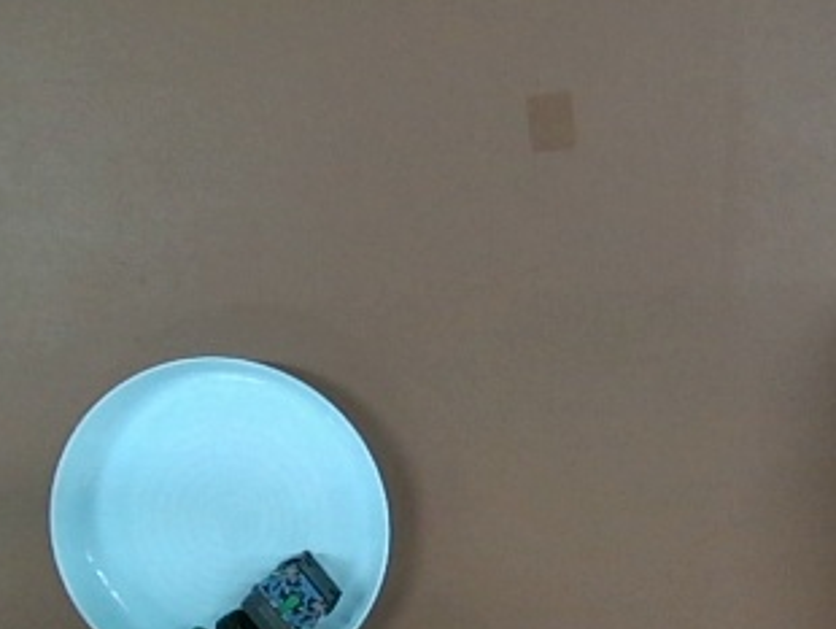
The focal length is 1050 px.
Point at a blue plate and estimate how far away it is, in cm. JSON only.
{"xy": [211, 471], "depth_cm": 58.1}
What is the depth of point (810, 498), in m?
0.579
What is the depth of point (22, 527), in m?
0.590
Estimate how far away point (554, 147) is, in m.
0.557
